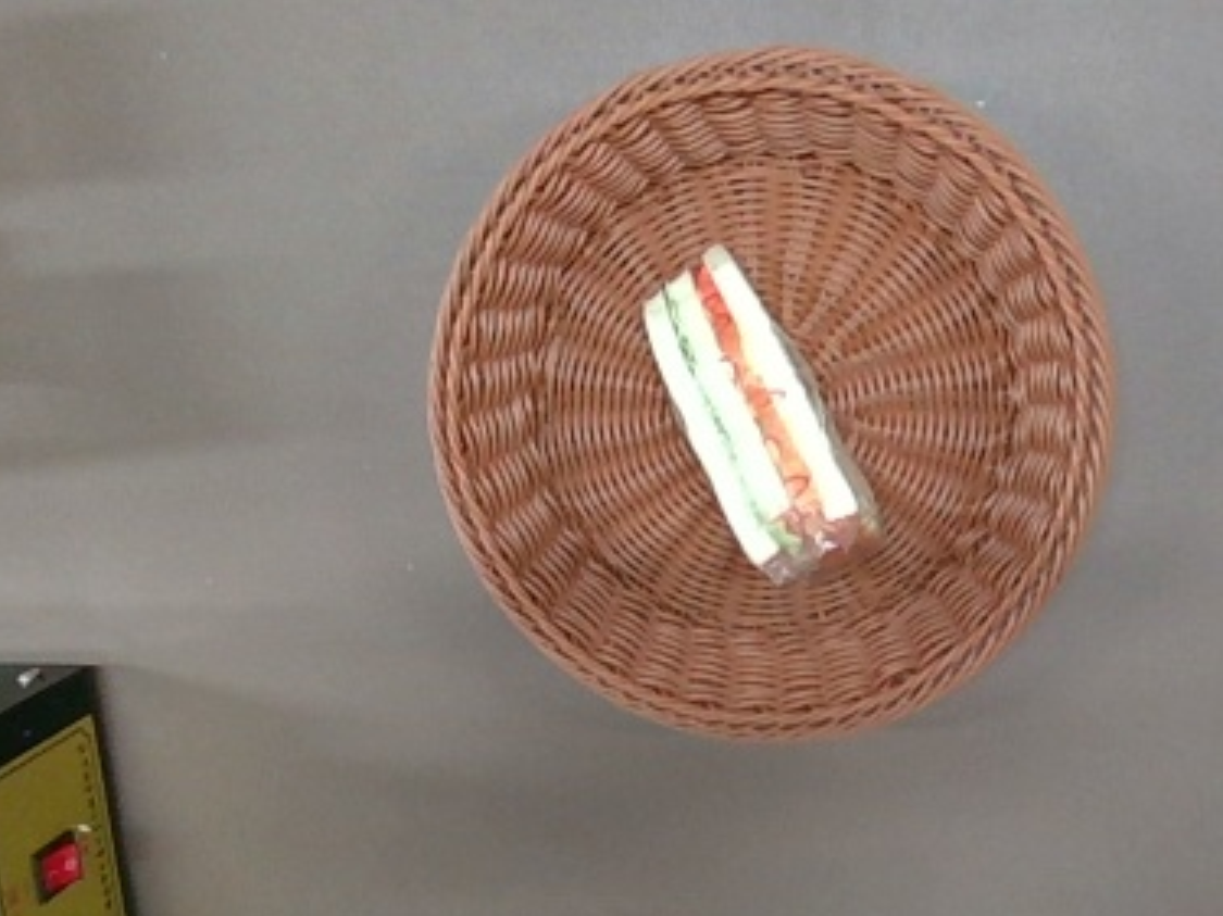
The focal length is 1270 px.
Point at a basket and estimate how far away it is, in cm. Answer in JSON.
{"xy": [526, 542], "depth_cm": 58.5}
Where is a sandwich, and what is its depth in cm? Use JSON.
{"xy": [758, 418], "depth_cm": 49.7}
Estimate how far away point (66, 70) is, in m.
0.570
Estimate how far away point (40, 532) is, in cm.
63.2
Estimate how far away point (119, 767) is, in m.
0.665
